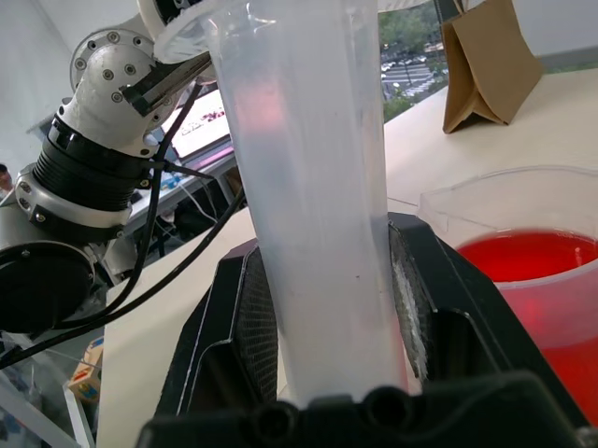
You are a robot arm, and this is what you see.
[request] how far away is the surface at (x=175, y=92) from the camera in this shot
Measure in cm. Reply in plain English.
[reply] The surface at (x=175, y=92) sits about 21.4 cm away.
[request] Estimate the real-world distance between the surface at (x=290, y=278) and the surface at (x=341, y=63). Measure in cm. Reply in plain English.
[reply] Best guess: 4.7 cm.
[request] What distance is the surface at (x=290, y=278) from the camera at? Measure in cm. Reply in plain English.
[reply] About 8.4 cm.
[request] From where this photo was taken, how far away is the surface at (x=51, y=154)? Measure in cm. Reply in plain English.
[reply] Roughly 21.0 cm from the viewpoint.
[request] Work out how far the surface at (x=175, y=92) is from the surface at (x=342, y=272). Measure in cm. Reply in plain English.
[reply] Roughly 17.7 cm in a straight line.
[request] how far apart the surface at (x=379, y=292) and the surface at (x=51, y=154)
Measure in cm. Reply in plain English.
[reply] About 21.0 cm apart.
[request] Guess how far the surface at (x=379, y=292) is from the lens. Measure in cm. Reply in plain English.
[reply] Somewhere near 8.5 cm.
